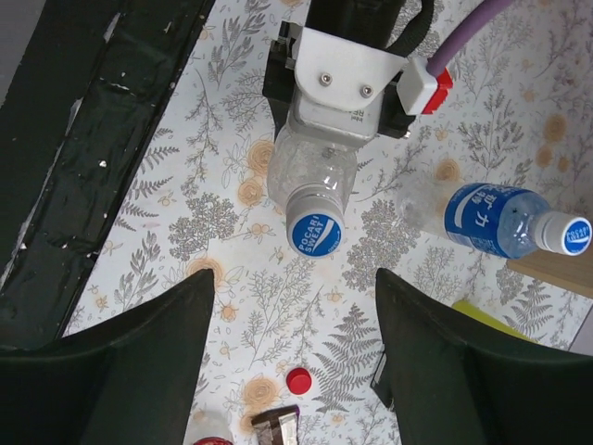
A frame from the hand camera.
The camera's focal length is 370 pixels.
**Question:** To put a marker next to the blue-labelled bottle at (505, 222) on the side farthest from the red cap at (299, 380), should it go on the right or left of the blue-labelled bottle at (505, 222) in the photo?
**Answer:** right

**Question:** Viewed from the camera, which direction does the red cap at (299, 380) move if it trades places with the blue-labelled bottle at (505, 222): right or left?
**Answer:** right

